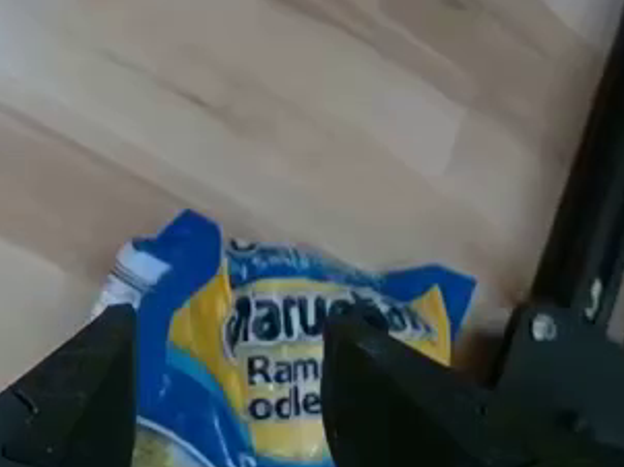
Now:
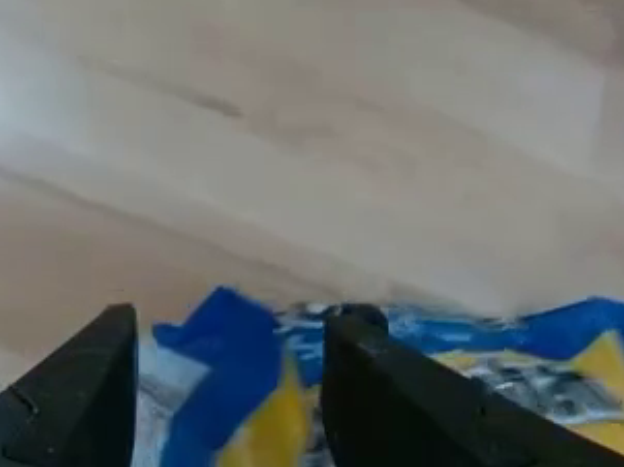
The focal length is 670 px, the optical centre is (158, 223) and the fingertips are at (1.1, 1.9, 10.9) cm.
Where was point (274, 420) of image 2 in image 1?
[209, 301]
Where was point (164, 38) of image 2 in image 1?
[160, 45]
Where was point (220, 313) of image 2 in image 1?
[183, 228]
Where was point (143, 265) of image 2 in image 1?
[127, 198]
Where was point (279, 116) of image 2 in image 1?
[234, 109]
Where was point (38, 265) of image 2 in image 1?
[55, 192]
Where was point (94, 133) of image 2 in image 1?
[104, 106]
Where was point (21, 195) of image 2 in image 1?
[46, 143]
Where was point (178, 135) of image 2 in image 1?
[162, 114]
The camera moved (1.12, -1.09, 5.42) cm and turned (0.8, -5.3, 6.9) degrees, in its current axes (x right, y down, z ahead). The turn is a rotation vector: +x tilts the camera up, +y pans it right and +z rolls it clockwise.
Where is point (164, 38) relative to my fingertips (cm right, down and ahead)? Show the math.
Match in image 1: (160, 45)
Lens distortion: small
Corrected for the turn = (160, 45) rotated by (-0.8, 5.3, -6.9) degrees = (201, 52)
Shift in x = 201 - 164 = 37 px
Pixels from centre = 201 - 158 = 43 px
Depth = (focal length * move right - pixels from centre * move ahead) / shift = (670 * 1.12 - 43 * 5.42) / 37 = (750.4 - 233.06) / 37 = 517.34 / 37 = 14.0 cm
Right of the camera = (x - centre x) * depth / focal length = (164 - 158) * 14.0 / 670 = 0.1 cm
Down from the camera = (y - centre y) * depth / focal length = (38 - 223) * 14.0 / 670 = -3.9 cm
From the fingertips = (right, down, depth) - fingertips = (0.1, -3.9, 14.0) - (1.1, 1.9, 10.9) = (-1.0, -5.8, 3.1) cm
Would closing now pinch that exact spot? no
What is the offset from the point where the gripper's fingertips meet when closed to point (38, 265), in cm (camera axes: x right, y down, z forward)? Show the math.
Match in image 1: (55, 192)
Lens distortion: small
Corrected for the turn = (55, 192) rotated by (-0.8, 5.3, -6.9) degrees = (115, 210)
Shift in x = 115 - 38 = 77 px
Pixels from centre = 115 - 158 = -43 px
Depth = (focal length * move right - pixels from centre * move ahead) / shift = (670 * 1.12 - (-43) * 5.42) / 77 = (750.4 - (-233.06)) / 77 = 983.46 / 77 = 12.8 cm
Right of the camera = (x - centre x) * depth / focal length = (38 - 158) * 12.8 / 670 = -2.3 cm
Down from the camera = (y - centre y) * depth / focal length = (265 - 223) * 12.8 / 670 = 0.8 cm
From the fingertips = (right, down, depth) - fingertips = (-2.3, 0.8, 12.8) - (1.1, 1.9, 10.9) = (-3.4, -1.1, 1.9) cm
Would closing now pinch that exact spot? no
